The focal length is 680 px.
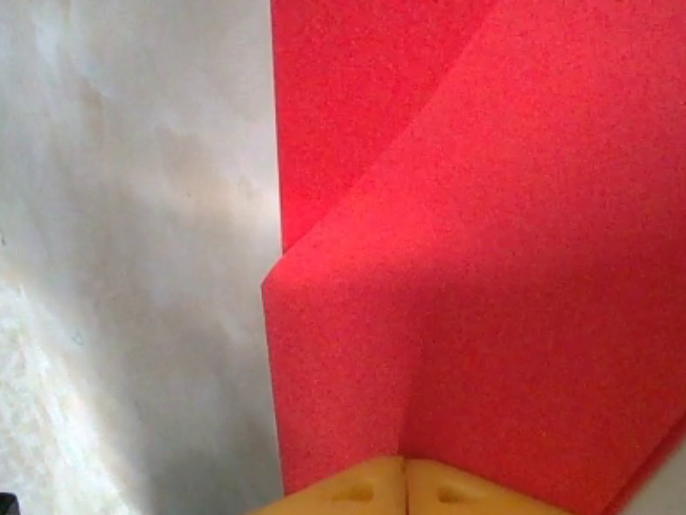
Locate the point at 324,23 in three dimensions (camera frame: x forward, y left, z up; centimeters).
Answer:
(8.4, 0.2, 2.9)

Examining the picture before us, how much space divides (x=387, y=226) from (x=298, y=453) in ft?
0.15

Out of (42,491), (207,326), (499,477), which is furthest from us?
(42,491)

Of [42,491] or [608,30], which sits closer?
[608,30]

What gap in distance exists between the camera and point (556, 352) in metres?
0.07

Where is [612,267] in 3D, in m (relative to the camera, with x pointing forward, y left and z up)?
(0.063, -0.026, -0.001)

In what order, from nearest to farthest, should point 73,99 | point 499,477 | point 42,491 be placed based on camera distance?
point 499,477 → point 73,99 → point 42,491

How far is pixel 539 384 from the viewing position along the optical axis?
73mm

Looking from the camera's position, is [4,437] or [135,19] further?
[4,437]

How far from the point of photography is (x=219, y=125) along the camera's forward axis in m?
0.11

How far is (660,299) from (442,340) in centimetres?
2.9

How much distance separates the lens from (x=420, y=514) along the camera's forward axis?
0.243ft

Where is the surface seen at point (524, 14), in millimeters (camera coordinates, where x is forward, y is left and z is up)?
(63, -17, 23)

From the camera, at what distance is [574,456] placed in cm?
7.2

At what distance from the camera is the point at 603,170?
0.200ft

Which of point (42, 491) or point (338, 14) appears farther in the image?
point (42, 491)

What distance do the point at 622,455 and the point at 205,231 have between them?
0.262 feet

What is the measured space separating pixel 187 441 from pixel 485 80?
0.11 m

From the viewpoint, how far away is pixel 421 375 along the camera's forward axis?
8.7cm

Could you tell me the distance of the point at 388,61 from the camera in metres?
0.08

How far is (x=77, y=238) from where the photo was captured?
6.83 inches

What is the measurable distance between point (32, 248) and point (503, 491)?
0.17 meters
